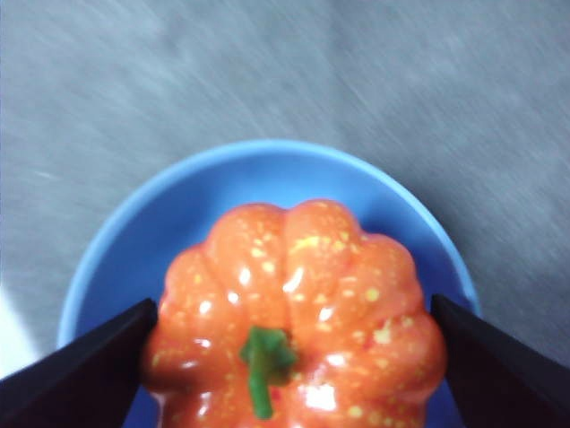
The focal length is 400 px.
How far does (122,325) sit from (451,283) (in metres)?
0.098

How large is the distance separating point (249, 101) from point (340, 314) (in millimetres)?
145

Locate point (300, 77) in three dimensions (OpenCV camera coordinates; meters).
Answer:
(0.008, -0.070, 0.207)

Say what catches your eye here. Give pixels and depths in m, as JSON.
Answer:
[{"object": "pumpkin", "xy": [295, 314], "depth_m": 0.091}, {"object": "bowl", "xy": [133, 249], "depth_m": 0.151}]

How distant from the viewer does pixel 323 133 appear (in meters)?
0.199

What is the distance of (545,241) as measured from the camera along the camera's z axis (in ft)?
0.575

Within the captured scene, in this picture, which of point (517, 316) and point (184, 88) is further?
point (184, 88)

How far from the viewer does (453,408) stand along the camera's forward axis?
0.401ft

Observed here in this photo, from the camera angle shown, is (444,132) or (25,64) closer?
(444,132)

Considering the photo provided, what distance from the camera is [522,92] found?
19.1 centimetres

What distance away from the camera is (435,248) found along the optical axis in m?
0.131

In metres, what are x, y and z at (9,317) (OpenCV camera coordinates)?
(-0.133, 0.050, 0.198)

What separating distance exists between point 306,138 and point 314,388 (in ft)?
0.440

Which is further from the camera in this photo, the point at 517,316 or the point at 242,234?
the point at 517,316

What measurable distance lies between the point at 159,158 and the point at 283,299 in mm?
139

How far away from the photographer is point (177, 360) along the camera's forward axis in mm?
94

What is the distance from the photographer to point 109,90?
22.0cm

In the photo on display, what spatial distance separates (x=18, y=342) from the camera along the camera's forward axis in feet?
0.640
